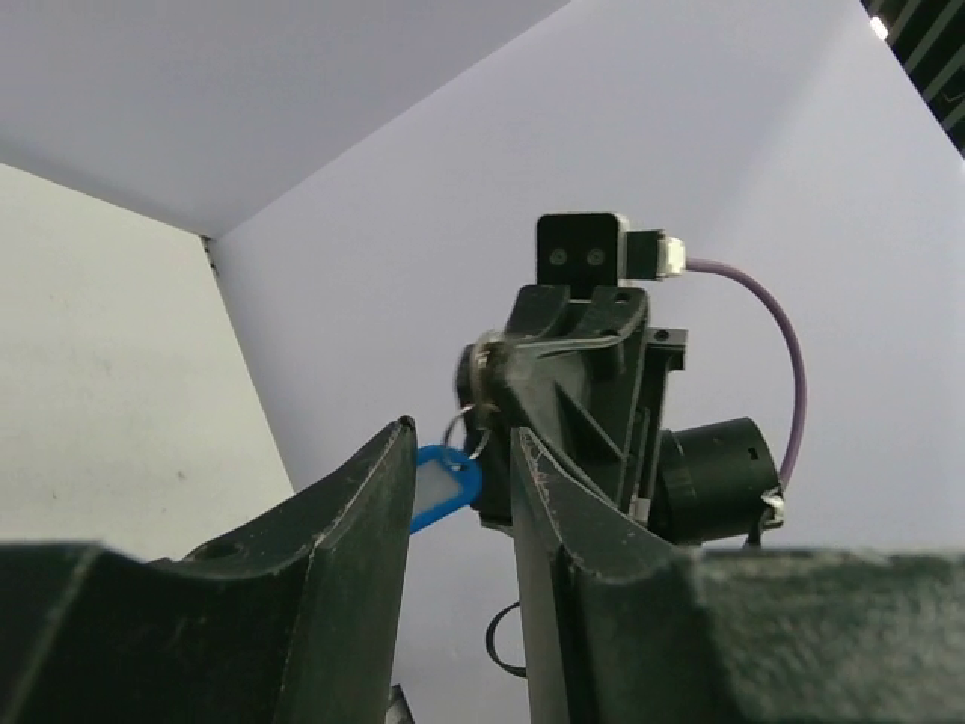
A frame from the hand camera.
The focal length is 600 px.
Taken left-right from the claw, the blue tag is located 3 millimeters left.
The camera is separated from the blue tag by 152 millimeters.
